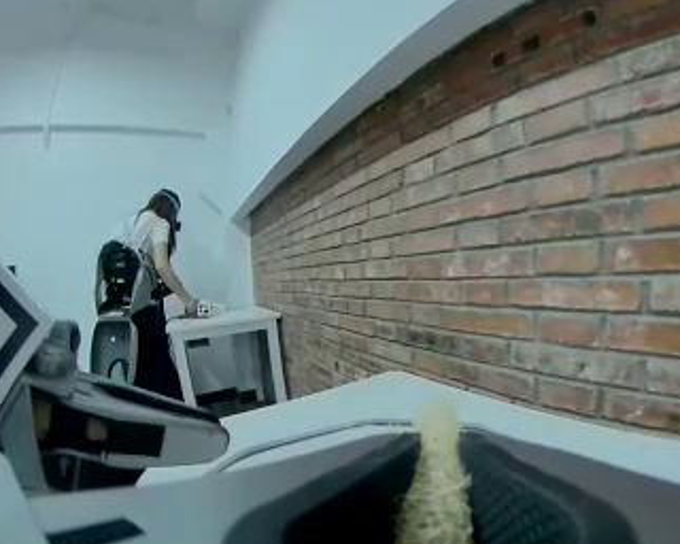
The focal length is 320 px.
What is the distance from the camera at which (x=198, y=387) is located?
2.498m

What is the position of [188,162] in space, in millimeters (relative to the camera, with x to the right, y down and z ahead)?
(-1212, -833, 2498)

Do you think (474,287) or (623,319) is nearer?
(623,319)

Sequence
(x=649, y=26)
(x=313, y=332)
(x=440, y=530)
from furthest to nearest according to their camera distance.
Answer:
(x=313, y=332) → (x=649, y=26) → (x=440, y=530)

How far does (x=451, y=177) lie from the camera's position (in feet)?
2.118

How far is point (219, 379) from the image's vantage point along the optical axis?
255.3 centimetres

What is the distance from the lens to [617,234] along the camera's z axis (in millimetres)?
341

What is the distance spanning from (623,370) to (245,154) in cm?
203.4

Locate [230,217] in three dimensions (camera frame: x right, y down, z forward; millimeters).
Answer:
(-816, -394, 2442)

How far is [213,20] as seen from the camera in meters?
2.385

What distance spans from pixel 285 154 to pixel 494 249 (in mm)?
925

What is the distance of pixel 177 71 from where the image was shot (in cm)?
242.3

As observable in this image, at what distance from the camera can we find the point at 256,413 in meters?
0.522

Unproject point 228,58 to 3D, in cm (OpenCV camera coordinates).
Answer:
(-104.5, -179.0, 256.1)

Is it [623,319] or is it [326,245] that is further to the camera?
[326,245]

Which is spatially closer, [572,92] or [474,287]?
[572,92]

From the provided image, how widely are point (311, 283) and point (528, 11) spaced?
118.9 centimetres

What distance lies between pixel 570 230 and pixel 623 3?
391mm

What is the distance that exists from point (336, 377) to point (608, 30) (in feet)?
4.209

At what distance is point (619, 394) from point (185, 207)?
276.8 centimetres

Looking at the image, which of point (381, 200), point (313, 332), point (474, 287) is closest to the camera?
point (474, 287)

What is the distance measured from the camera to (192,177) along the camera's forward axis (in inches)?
98.82

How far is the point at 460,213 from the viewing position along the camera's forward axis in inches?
24.61
